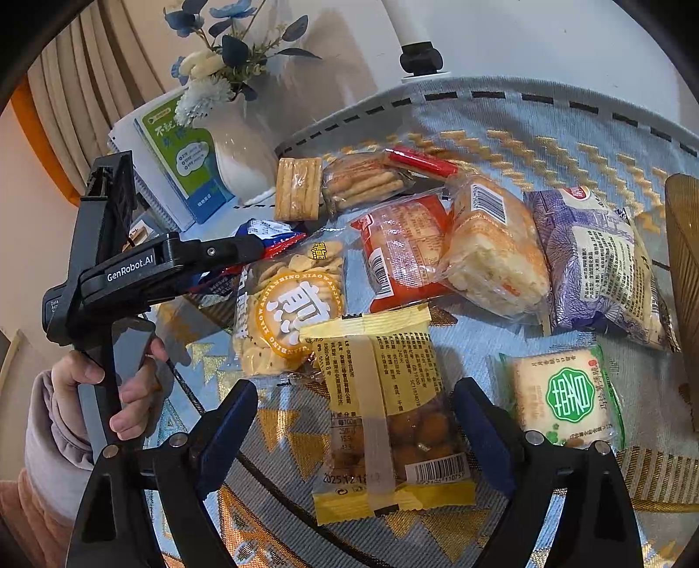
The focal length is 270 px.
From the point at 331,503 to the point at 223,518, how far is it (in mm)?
67

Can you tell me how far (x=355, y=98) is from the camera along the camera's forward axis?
27.4 centimetres

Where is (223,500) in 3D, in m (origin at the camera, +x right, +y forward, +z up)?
(-0.071, 0.107, -0.105)

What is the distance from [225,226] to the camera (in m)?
0.36

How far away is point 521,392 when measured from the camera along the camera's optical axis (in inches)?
3.36

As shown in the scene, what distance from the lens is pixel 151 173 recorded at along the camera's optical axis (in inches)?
13.78

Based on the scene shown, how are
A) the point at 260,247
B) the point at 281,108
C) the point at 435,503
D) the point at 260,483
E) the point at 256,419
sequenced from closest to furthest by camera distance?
1. the point at 435,503
2. the point at 260,483
3. the point at 256,419
4. the point at 260,247
5. the point at 281,108

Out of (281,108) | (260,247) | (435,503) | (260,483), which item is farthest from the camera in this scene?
(281,108)

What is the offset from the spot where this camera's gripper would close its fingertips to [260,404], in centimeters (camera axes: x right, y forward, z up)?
(-5.4, 1.4, -2.0)

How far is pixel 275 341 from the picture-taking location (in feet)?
0.45

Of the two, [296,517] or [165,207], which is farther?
[165,207]

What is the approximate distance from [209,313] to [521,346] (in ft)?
0.80

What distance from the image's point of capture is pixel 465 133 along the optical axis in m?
0.17

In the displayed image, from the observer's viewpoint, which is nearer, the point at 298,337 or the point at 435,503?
the point at 435,503

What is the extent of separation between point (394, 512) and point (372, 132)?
31.2 centimetres

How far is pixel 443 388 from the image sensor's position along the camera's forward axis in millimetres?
112

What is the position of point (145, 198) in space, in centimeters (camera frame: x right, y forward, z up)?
(-44.0, 41.1, 23.4)

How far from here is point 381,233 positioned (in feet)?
0.48

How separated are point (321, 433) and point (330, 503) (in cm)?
3.7

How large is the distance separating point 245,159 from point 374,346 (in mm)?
339

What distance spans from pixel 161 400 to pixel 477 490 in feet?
0.74

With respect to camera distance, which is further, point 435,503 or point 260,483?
point 260,483

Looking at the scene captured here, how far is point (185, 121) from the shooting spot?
251mm

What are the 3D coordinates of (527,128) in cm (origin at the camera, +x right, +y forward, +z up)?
(13.5, 13.8, 13.8)

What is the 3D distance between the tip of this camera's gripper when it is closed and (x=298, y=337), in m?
0.04

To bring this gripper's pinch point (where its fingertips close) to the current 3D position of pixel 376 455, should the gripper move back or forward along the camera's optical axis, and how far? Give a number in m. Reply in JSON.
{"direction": "back", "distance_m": 0.032}

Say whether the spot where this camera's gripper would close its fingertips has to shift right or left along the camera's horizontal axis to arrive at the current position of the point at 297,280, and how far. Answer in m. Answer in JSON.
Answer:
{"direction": "left", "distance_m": 0.032}
